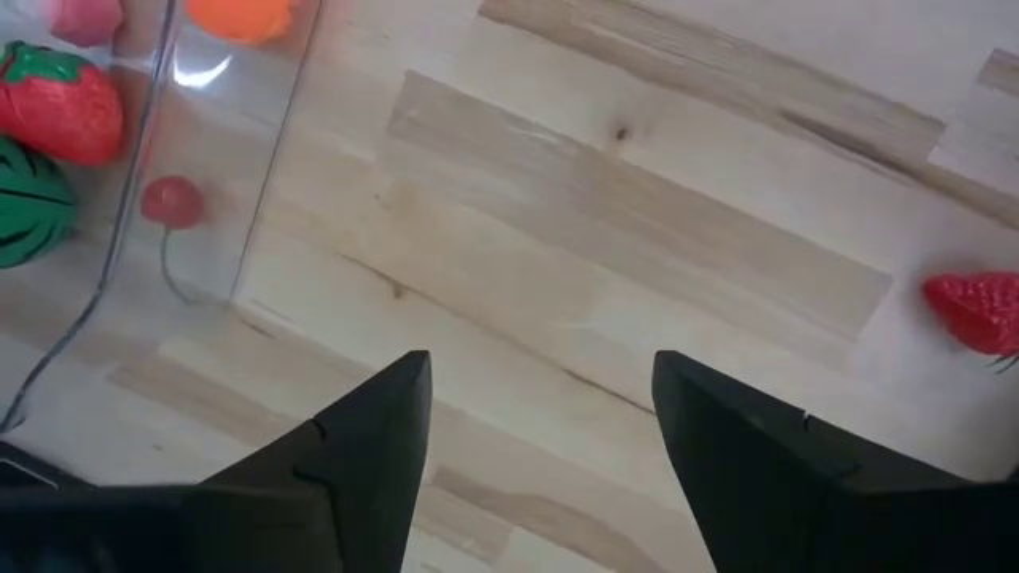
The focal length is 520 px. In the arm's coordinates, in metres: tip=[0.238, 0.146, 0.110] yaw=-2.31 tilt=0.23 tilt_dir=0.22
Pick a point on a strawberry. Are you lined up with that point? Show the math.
Strawberry: pixel (61, 110)
Where the gripper would land: (583, 266)
Offset right in the image: about -0.207 m
Offset up in the image: about 0.063 m
Image right, in the arm's axes = (cos(yaw), sin(yaw)) = (cos(-2.31), sin(-2.31)) = (-0.674, -0.739)
Image up, in the arm's axes = (-sin(yaw), cos(yaw)) = (0.739, -0.674)
Move = offset right * image right + offset up * image up = -0.207 * (-0.674, -0.739) + 0.063 * (0.739, -0.674) = (0.186, 0.111) m
Target = tip + move = (0.238, 0.146) + (0.186, 0.111) = (0.424, 0.257) m
Length of the move = sqrt(0.186^2 + 0.111^2) = 0.217 m
Lined up (within 0.02 m)? 0.217 >= 0.02, so no
